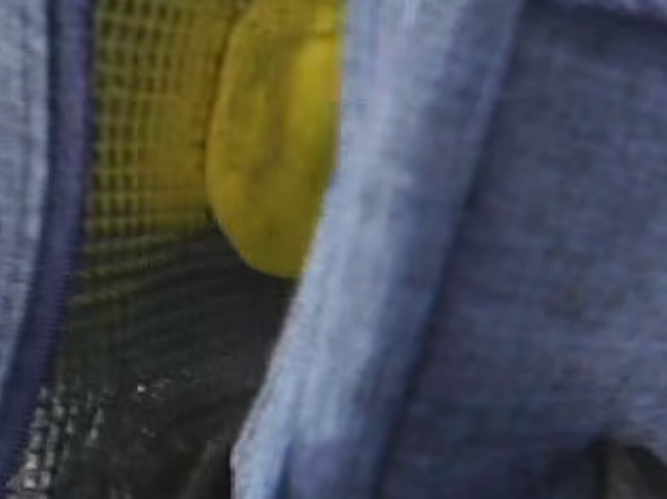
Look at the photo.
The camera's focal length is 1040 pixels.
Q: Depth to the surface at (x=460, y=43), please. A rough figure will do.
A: It's about 84 millimeters away.
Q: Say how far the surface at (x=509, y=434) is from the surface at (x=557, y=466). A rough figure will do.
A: About 10 millimeters apart.
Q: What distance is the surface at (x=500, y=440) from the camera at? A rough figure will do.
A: I'd estimate 104 millimeters.
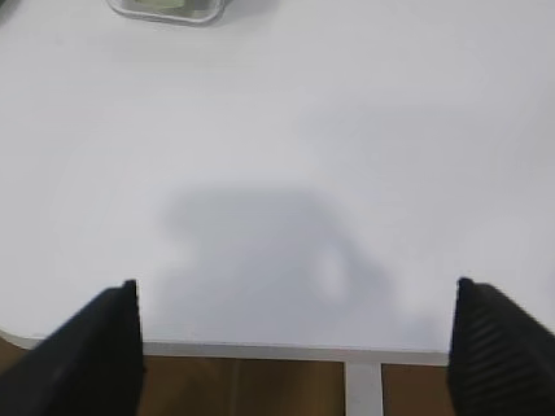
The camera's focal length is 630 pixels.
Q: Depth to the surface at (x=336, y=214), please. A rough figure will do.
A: It's about 381 millimeters away.
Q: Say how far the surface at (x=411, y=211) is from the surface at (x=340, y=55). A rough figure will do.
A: About 137 millimeters apart.
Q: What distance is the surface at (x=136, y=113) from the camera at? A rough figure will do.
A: I'd estimate 413 millimeters.
